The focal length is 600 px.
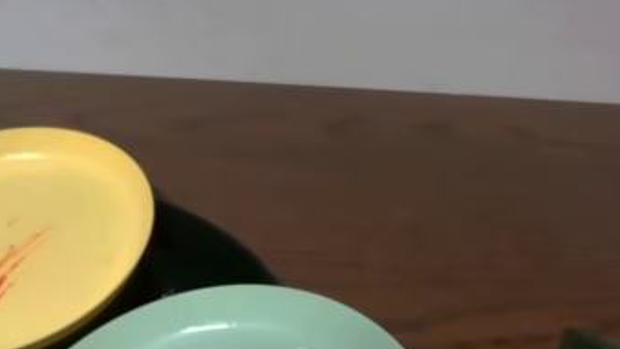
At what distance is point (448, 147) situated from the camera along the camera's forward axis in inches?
21.20

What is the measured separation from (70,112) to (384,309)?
37.2 cm

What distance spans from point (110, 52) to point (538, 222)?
0.44 meters

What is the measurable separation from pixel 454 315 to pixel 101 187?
0.24 meters

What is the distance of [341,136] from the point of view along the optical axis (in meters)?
0.55

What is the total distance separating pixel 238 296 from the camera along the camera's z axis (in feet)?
1.02

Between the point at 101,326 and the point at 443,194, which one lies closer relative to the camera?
the point at 101,326

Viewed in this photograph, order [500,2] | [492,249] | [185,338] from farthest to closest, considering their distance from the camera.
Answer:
1. [500,2]
2. [492,249]
3. [185,338]

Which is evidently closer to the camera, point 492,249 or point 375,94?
point 492,249

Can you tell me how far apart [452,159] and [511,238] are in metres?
0.11

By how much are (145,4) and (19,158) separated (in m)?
0.23

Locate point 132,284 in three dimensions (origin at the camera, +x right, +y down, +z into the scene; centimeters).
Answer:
(-10.8, 6.7, 35.2)

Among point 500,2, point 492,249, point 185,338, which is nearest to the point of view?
point 185,338

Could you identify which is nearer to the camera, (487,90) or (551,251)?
(551,251)

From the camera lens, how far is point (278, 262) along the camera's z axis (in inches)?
15.14

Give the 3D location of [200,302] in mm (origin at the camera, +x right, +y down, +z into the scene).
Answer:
(-58, 67, 309)

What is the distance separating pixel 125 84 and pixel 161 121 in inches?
4.12

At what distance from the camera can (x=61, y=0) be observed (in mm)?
576

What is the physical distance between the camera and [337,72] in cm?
61.1

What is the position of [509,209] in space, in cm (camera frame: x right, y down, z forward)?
(14.6, 2.5, 45.5)

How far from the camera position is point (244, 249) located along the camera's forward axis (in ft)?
1.25

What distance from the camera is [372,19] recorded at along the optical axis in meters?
0.58

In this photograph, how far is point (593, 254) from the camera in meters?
0.41
